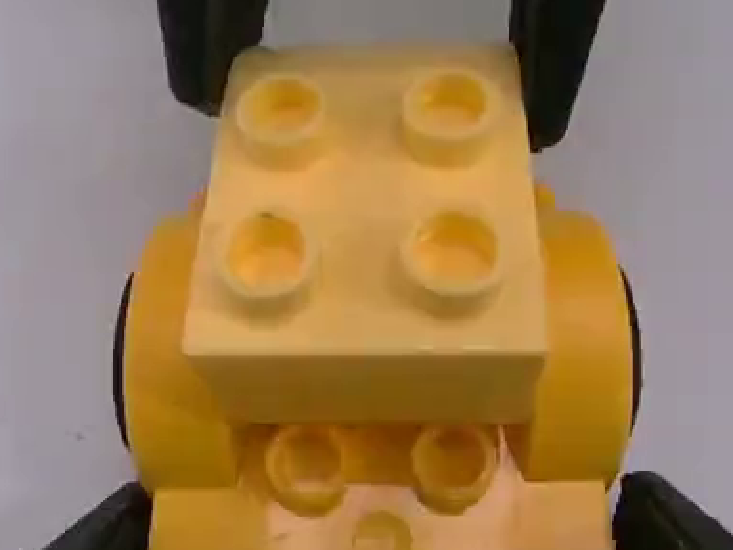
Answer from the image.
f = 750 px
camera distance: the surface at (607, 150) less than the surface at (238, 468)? no
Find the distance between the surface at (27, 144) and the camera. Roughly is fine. 5 inches
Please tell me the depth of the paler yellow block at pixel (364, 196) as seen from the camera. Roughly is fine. 3 inches
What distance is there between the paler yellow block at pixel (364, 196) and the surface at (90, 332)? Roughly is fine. 2 inches
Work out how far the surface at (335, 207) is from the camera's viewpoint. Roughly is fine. 3 inches
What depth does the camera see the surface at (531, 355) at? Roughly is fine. 3 inches
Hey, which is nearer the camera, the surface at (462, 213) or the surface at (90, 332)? the surface at (462, 213)
